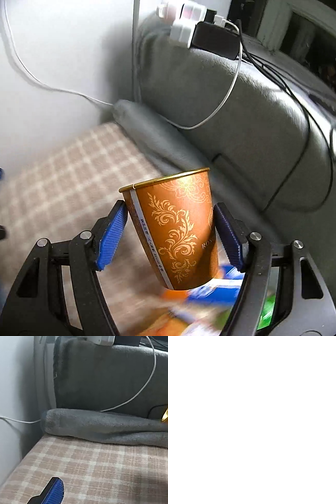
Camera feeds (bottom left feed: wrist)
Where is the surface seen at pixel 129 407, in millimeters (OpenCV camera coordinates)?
(101, -29, 370)

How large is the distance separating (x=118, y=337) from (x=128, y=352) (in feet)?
0.128

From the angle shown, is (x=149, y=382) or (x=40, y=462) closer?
(x=40, y=462)

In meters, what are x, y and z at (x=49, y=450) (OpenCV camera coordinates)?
(-0.070, 0.060, 0.334)

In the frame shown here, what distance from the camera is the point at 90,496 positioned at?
243 mm

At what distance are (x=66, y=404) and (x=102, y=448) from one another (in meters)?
0.142

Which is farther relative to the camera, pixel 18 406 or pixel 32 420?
pixel 32 420

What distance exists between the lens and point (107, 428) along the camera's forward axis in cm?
34.8

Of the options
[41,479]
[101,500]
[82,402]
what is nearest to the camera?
[101,500]

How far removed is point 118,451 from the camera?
0.333 meters

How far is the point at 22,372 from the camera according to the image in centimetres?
34.8

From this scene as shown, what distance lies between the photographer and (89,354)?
34.0cm

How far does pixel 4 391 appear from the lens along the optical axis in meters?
0.300

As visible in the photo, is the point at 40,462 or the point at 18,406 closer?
the point at 40,462

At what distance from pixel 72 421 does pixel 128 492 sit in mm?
182

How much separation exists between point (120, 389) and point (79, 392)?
94 mm

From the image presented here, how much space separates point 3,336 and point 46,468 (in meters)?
0.250

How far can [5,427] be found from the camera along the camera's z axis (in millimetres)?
320

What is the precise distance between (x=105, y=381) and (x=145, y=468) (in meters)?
0.197

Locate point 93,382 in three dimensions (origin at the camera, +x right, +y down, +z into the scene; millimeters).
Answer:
(18, -81, 367)

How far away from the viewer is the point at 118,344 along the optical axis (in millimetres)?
321

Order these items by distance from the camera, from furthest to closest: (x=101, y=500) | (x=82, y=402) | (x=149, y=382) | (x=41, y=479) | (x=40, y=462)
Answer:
(x=82, y=402), (x=149, y=382), (x=40, y=462), (x=41, y=479), (x=101, y=500)

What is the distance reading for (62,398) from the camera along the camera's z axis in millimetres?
405
